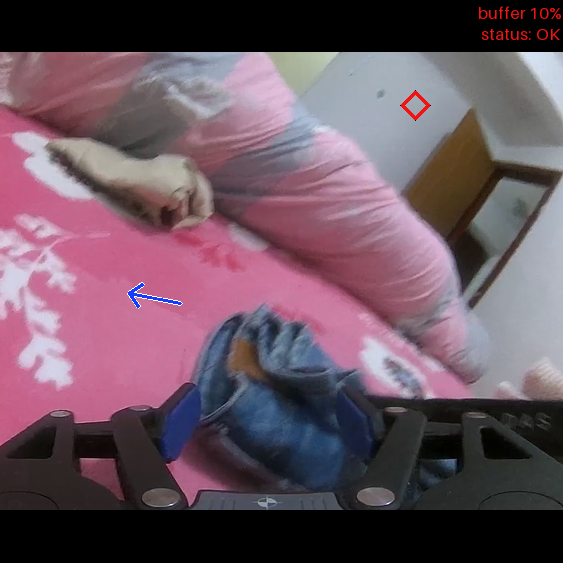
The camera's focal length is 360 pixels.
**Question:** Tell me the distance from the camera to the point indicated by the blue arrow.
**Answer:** 0.25 metres

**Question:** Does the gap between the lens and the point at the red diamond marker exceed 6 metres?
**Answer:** no

